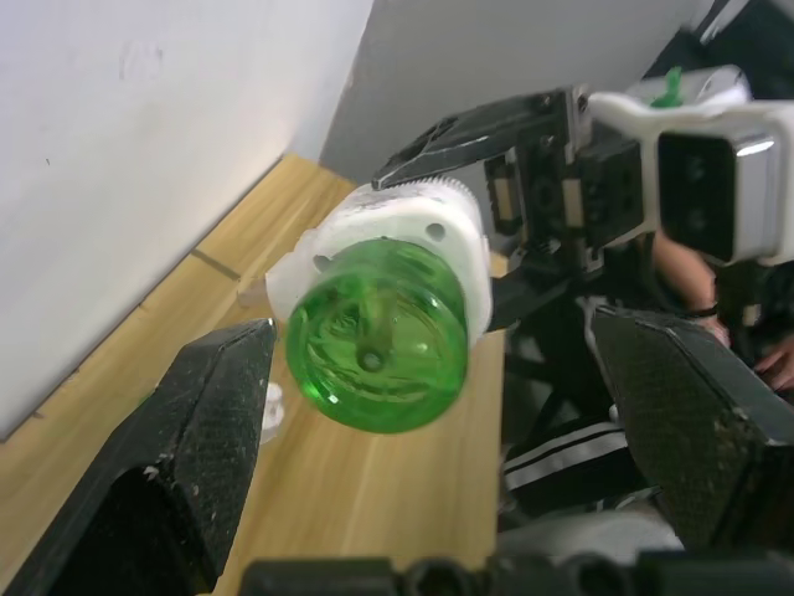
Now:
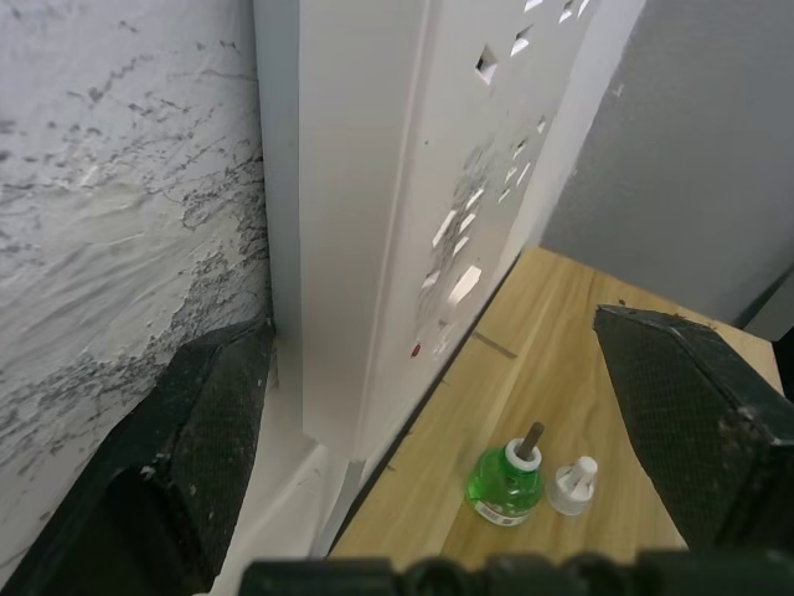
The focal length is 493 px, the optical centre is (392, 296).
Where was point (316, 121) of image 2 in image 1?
out of view
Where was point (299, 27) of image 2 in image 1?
out of view
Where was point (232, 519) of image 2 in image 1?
on the gripper
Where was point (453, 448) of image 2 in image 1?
[133, 384]
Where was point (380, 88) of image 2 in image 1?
out of view
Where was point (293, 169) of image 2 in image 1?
out of view
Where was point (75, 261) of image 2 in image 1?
out of view
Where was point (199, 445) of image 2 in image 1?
on the gripper
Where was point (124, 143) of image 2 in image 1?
out of view
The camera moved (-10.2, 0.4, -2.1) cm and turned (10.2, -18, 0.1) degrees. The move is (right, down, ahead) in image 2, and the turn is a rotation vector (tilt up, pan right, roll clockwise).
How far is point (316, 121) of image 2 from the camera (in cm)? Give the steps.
In image 1: out of view, so can't triangulate
Depth by eye: about 7.0 cm
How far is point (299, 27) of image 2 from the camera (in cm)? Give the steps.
In image 1: out of view, so can't triangulate
Depth by eye: about 6.2 cm
